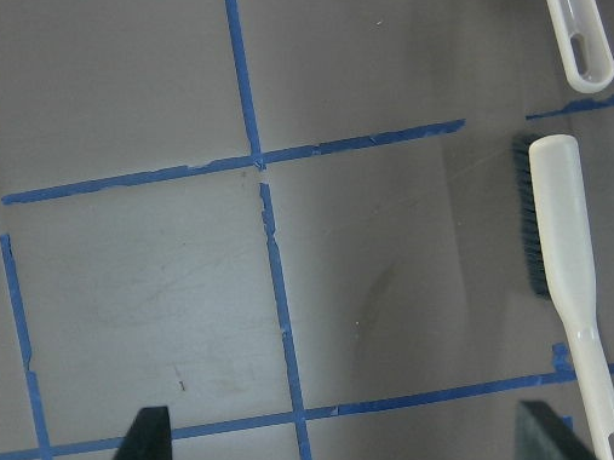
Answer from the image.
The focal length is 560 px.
I want to know how far point (394, 50) is from the camera. (in m) Answer: 0.49m
camera to point (262, 176) distance pls
(in m) Answer: 0.50m
Has point (383, 419) got more than 1.3m of space between it and the camera? Answer: Nope
Compute the norm of the vector from point (394, 50) to point (383, 419). (in m) Answer: 0.33m
Report the depth value at point (569, 266). (in m) Answer: 0.45m
please estimate depth for point (41, 369)
(in m) Answer: 0.52m
